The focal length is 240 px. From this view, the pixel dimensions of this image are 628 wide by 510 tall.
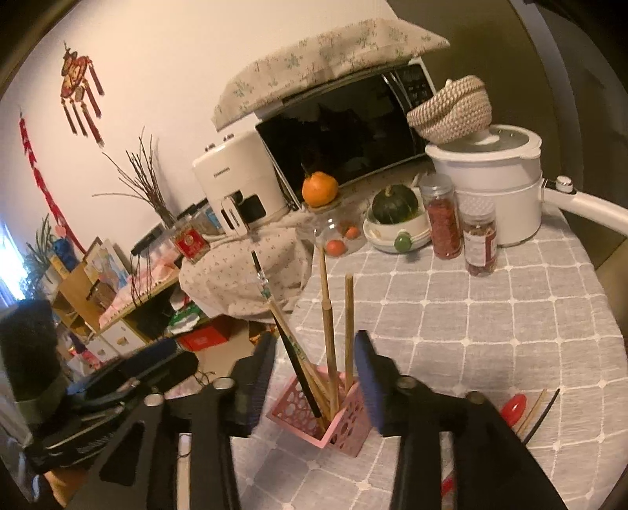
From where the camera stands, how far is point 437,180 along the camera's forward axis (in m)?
0.336

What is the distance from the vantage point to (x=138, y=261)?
0.935 meters

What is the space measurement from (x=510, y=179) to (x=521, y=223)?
0.089 metres

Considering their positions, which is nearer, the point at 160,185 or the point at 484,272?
the point at 484,272

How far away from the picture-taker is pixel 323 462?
0.233 m

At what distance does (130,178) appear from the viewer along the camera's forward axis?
0.778 metres

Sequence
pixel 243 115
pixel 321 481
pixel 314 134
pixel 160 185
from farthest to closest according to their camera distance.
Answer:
pixel 160 185
pixel 314 134
pixel 243 115
pixel 321 481

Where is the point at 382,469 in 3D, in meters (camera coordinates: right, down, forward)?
(0.074, 0.216, 0.199)

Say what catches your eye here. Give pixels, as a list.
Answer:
- red spoon [514, 408]
- pink perforated holder [330, 416]

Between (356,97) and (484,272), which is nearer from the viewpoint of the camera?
(484,272)

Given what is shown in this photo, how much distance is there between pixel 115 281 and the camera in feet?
3.394

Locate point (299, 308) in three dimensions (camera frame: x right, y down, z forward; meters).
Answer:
(-0.033, 0.065, 0.486)

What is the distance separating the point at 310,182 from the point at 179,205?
72.8 cm

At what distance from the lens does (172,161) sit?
2.573 ft

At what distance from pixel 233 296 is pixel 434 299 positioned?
2.006ft

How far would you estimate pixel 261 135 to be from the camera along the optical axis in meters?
0.490

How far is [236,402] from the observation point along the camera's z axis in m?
0.070

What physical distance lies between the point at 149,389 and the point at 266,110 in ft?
1.864
